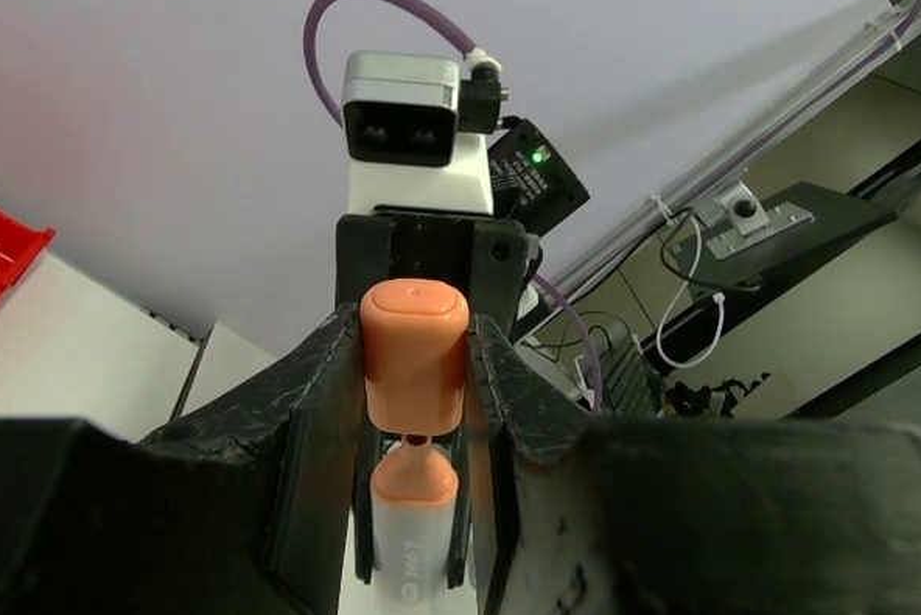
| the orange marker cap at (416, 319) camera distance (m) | 0.128 |
